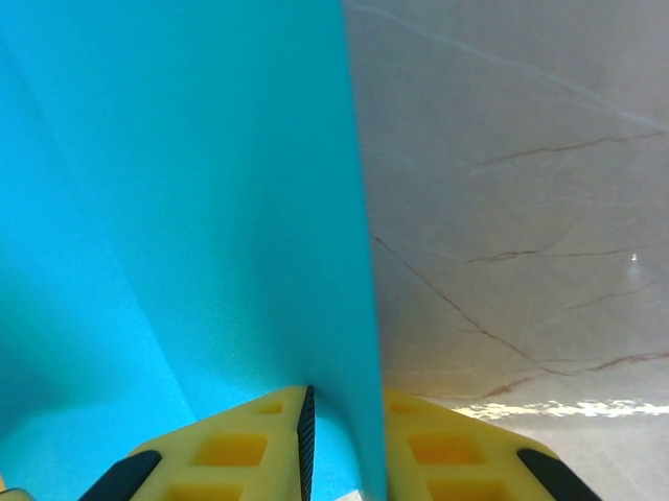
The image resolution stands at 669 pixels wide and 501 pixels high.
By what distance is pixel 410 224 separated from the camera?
0.073 meters

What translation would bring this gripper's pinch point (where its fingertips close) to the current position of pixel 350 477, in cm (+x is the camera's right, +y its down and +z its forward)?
(0.4, 2.1, 0.9)

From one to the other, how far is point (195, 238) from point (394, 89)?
51 mm

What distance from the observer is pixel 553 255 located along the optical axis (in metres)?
0.067

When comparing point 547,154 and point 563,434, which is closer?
point 547,154

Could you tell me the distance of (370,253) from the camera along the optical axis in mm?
78

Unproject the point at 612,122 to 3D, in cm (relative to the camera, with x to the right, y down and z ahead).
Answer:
(3.9, -1.8, 5.6)

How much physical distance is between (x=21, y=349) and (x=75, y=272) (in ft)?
0.147

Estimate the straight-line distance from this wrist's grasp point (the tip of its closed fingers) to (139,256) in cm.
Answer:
5.7

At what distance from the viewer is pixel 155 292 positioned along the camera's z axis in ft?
0.323

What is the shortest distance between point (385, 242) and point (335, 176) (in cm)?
1.6

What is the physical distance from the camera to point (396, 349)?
0.088 m

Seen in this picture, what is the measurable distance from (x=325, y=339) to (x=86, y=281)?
0.208 feet

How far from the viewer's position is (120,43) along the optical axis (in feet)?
0.239

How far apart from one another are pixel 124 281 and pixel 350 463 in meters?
0.070

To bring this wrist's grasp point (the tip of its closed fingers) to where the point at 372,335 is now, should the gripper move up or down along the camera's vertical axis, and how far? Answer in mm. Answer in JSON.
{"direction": "up", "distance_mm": 18}

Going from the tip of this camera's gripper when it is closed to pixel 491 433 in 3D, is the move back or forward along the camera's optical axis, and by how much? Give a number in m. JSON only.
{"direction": "back", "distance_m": 0.026}

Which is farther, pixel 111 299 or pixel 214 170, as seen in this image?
pixel 111 299

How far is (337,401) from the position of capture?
93 millimetres

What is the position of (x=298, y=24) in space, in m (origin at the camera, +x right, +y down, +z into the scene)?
(-0.005, -0.035, 0.062)

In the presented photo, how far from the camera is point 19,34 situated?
7.8 cm

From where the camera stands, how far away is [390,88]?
0.208 feet

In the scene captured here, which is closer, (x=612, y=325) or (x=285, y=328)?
(x=612, y=325)

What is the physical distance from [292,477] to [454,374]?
40 mm

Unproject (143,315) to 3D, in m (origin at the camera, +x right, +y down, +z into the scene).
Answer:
(-0.047, 0.016, 0.103)
